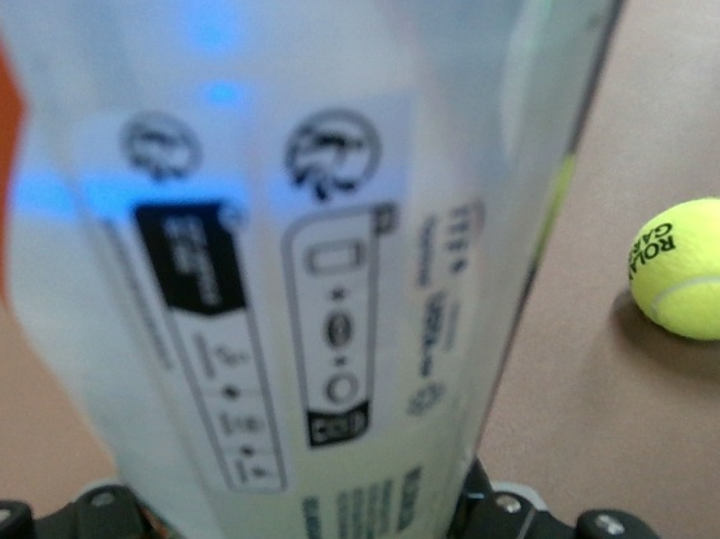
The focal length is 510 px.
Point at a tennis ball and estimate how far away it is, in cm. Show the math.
Pixel: (695, 257)
Edges: (696, 200), (696, 338)
Size in pixels = 338 - 200 = 138 px
Actual size ~ 6.6 cm
Distance from the camera = focal length * actual size / size in pixels = 510 * 6.6 / 138 = 24.4 cm
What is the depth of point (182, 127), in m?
0.045
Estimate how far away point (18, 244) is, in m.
0.052
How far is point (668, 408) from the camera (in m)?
0.232
